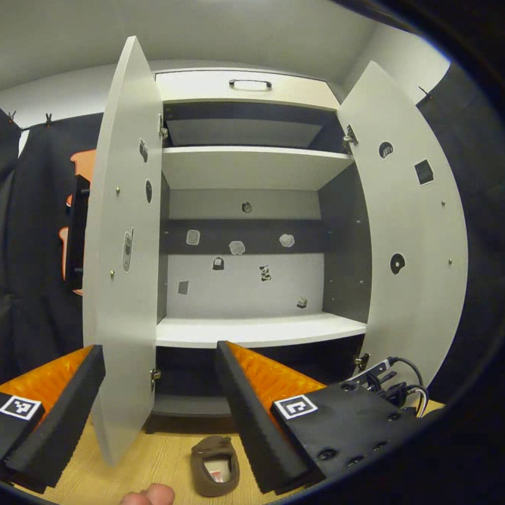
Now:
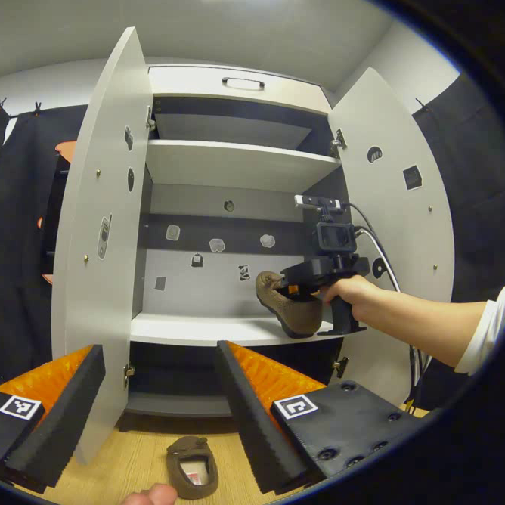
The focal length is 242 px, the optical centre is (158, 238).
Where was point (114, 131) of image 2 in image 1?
[129, 144]
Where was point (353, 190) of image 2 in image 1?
[367, 186]
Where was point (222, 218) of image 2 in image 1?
[241, 220]
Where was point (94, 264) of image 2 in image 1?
[120, 277]
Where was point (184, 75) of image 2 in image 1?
[190, 80]
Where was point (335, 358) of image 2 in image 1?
[356, 355]
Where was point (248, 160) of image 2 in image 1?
[262, 162]
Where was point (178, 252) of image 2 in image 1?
[199, 256]
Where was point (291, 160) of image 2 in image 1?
[304, 159]
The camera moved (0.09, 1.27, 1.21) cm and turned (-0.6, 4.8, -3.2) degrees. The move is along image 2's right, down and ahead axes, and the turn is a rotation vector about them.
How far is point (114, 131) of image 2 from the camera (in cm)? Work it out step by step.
Match in image 1: (129, 144)
Lens distortion: too large to triangulate
Estimated depth ≈ 27.7 cm
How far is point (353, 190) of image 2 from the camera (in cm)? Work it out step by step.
Match in image 1: (367, 186)
Lens distortion: too large to triangulate
Estimated depth ≈ 40.8 cm
